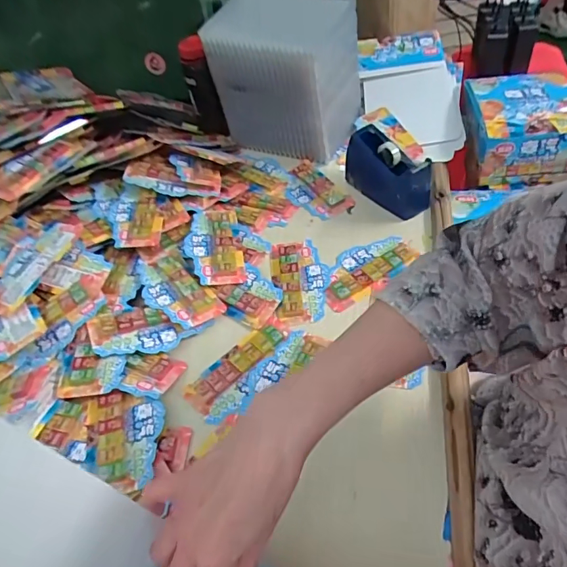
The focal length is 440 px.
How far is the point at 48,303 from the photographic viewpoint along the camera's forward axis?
1.858 feet

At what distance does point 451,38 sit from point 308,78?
4.608 ft

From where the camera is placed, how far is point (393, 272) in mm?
576

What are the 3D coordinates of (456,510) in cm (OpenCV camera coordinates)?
(15.3, 19.9, 38.5)

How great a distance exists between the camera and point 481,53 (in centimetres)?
105.6

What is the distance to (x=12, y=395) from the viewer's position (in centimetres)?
48.7

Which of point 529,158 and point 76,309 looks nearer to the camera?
point 76,309

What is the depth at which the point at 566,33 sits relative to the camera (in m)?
1.949

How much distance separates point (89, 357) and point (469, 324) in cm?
41.4

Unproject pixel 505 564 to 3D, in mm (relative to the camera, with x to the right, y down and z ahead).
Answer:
(163, 205, 319)

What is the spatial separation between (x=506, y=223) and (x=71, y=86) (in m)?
0.835

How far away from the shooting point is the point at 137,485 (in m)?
0.435

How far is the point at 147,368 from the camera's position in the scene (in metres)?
0.523

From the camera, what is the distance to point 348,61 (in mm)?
721

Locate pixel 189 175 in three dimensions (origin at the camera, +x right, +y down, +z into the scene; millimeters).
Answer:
(-146, -170, 696)

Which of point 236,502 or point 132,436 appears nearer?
point 236,502

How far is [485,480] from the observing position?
0.379m

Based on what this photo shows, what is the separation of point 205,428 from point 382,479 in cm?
19.4

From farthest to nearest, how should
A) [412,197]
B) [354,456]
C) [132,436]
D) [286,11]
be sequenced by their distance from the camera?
[286,11]
[412,197]
[132,436]
[354,456]

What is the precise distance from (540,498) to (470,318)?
12.4cm

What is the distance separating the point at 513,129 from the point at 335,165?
0.273 metres

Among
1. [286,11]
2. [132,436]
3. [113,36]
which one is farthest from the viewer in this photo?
[113,36]
